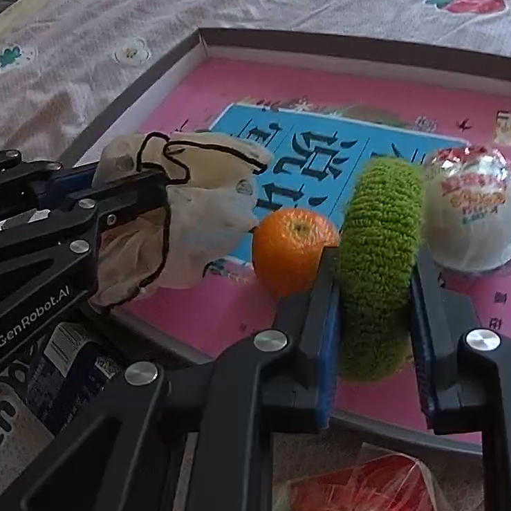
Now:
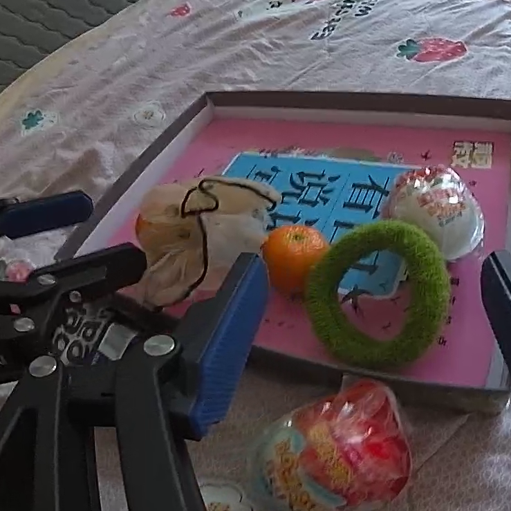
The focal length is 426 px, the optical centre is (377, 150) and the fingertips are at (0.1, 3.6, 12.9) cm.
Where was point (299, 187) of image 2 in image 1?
[303, 152]
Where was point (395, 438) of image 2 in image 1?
out of view
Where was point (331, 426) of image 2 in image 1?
out of view
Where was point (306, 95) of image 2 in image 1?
[317, 38]
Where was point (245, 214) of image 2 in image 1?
[228, 188]
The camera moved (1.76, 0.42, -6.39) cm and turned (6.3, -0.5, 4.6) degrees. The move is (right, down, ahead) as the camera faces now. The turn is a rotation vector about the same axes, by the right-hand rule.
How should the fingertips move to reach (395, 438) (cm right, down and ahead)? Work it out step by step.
Match in image 1: out of view, so can't triangulate
Depth ≈ 13.8 cm
Right of the camera ≈ 0.7 cm
Down from the camera ≈ 11.2 cm
From the fingertips = (right, down, depth) - fingertips = (0.7, 11.2, 13.8) - (0.1, 3.6, 12.9) = (0.6, 7.6, 0.9) cm
Would the fingertips close on that exact spot? no
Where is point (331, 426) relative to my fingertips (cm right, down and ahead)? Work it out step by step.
Match in image 1: out of view, so can't triangulate
Depth ≈ 13.5 cm
Right of the camera ≈ -1.7 cm
Down from the camera ≈ 10.4 cm
From the fingertips = (right, down, depth) - fingertips = (-1.7, 10.4, 13.5) - (0.1, 3.6, 12.9) = (-1.8, 6.8, 0.6) cm
Would the fingertips close on that exact spot? no
